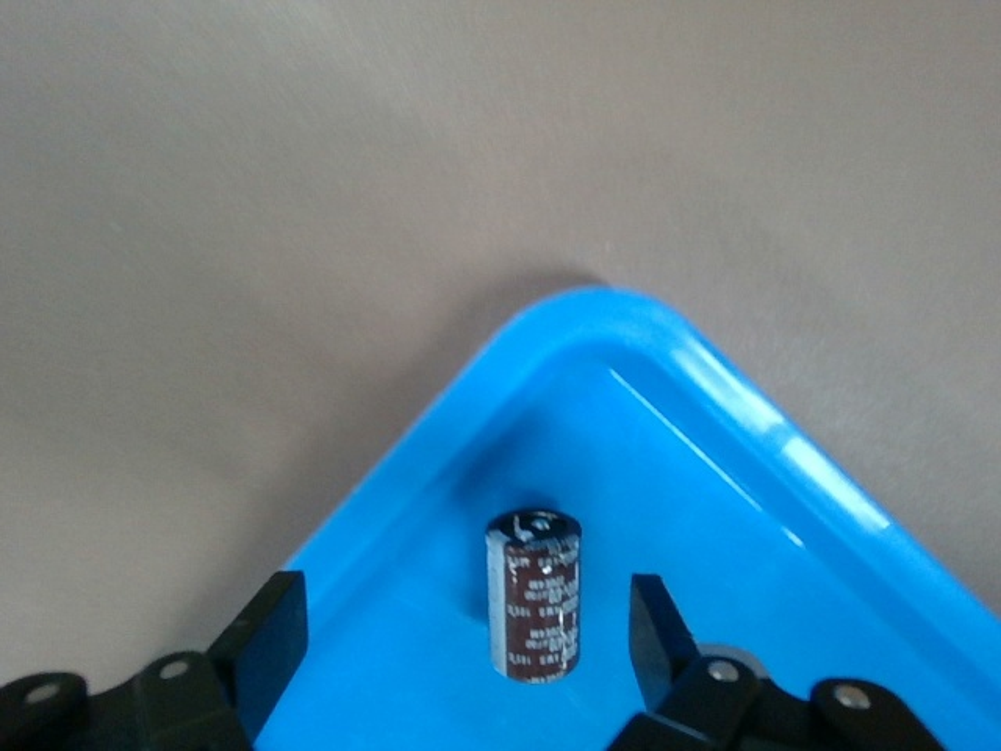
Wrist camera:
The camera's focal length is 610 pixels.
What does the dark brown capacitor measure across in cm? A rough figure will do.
It's about 3 cm across.
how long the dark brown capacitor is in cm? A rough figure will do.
Looks like 5 cm.
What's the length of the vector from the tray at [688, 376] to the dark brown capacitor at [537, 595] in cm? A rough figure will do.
Approximately 8 cm.
